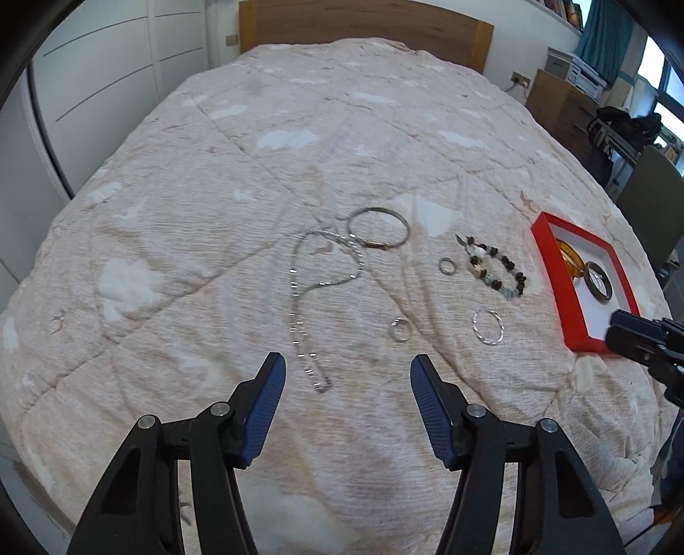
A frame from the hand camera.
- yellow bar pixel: can't see any yellow bar
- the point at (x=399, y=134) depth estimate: 42.3 cm
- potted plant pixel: not in this picture
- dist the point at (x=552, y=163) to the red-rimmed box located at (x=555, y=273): 52.4 cm
